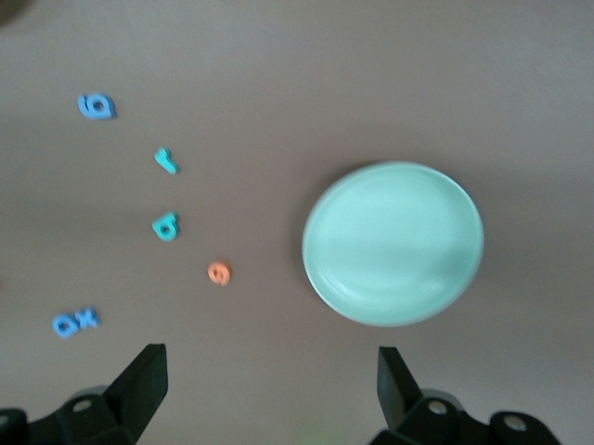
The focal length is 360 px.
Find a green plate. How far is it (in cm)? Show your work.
Pixel: (393, 235)
Edges: (303, 244), (482, 244)
Apparent span = 482 - 303 = 179 px
Real span ≈ 19.8 cm
Distance = focal length × real span / apparent span = 360 × 19.8 / 179 = 39.8 cm
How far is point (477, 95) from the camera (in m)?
0.362
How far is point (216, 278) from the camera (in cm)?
44.5
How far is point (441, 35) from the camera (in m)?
0.345
